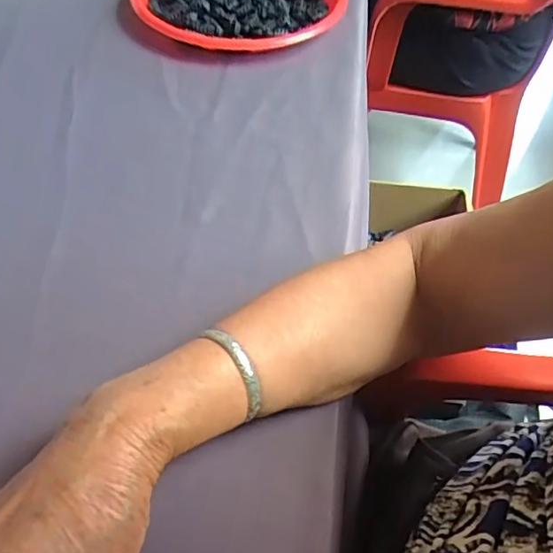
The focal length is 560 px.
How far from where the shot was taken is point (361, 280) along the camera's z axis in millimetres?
325

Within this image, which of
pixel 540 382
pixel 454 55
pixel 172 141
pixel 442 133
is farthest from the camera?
pixel 442 133

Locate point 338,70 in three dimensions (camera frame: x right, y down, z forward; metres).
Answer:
(0.062, -0.202, 0.563)

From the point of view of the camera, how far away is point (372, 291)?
322mm

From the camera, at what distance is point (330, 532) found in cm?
29.3

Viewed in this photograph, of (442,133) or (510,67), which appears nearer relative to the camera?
(510,67)

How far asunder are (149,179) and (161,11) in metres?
0.232

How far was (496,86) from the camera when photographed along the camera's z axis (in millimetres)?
909

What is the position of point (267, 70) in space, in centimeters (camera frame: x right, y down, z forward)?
(-0.7, -19.9, 56.1)

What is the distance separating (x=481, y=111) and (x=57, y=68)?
674mm

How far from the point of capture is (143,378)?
0.882ft

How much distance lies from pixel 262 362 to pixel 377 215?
2.544ft

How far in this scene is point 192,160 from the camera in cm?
49.2

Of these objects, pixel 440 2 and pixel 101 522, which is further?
pixel 440 2

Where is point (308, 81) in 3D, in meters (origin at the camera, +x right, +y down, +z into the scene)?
(0.032, -0.190, 0.563)

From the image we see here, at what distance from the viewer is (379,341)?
324mm

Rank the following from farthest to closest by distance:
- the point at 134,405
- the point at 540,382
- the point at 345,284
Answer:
1. the point at 540,382
2. the point at 345,284
3. the point at 134,405

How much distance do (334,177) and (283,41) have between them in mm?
183

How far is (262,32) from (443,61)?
40.7cm

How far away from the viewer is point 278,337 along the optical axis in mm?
300

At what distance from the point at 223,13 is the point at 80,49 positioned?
14.7cm

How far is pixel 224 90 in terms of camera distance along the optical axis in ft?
1.813

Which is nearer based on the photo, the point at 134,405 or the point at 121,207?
the point at 134,405
